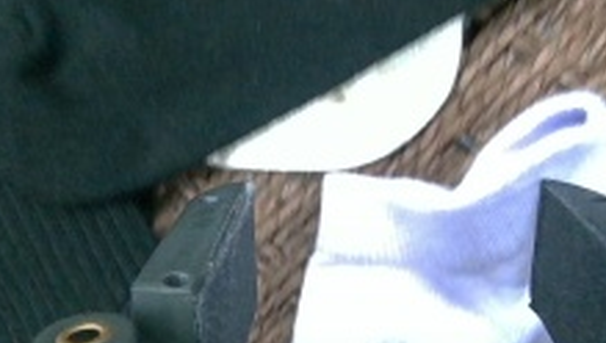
Along the camera's viewing axis, the white sock at (355,117) is 0.126 meters out.
Point (208,81) has a depth from the camera of 0.123 meters.
The camera is separated from point (571,206) by 0.087 meters.
The estimated depth of point (546,297) from the camera is 0.093 meters.
A string stretched from the white sock at (355,117) to point (161,112) would measure 0.040 meters.
From the viewpoint of this photo, point (327,206) is 0.127 meters away.
Point (175,203) lies at a distance from point (571,206) of about 0.083 meters.
Point (161,112) lies at roughly 0.124 meters from the camera.
